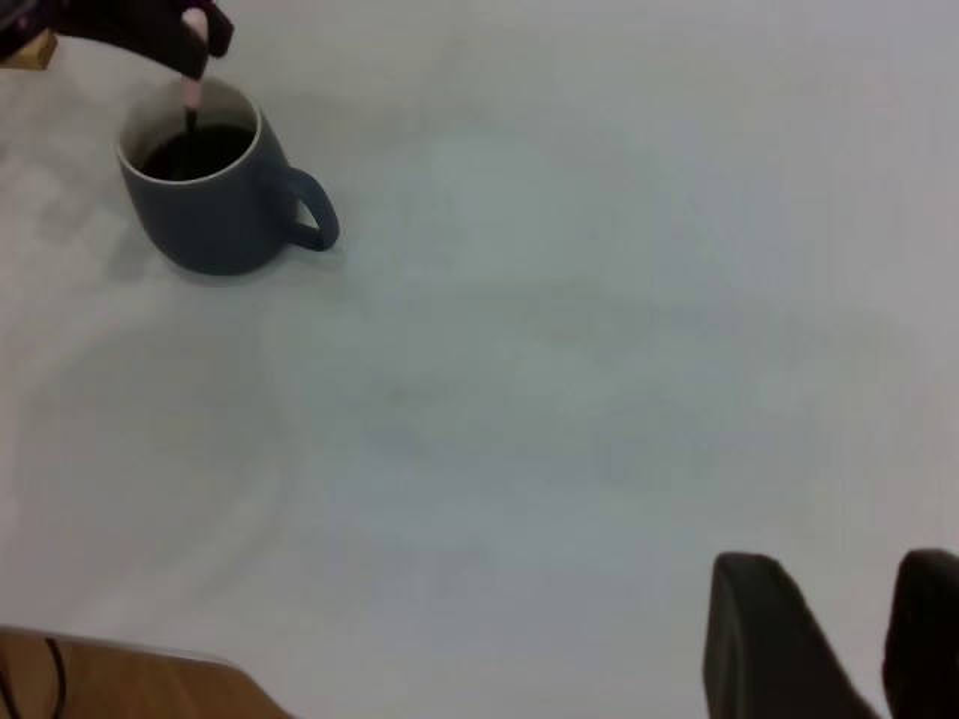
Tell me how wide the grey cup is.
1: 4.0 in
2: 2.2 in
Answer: 1
